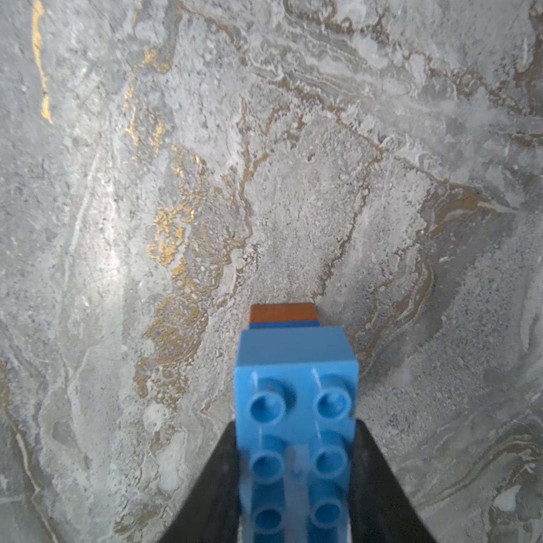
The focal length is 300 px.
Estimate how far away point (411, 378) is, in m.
0.17
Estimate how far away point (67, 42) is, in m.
0.11
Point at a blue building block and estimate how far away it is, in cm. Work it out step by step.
Position in the image: (295, 372)
Edge pixels: (236, 434), (354, 434)
Size in pixels = 354 - 236 = 118 px
Real size ≈ 3.1 cm
Distance = focal length · real size / size in pixels = 300 · 3.1 / 118 = 7.9 cm
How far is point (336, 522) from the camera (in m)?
0.08
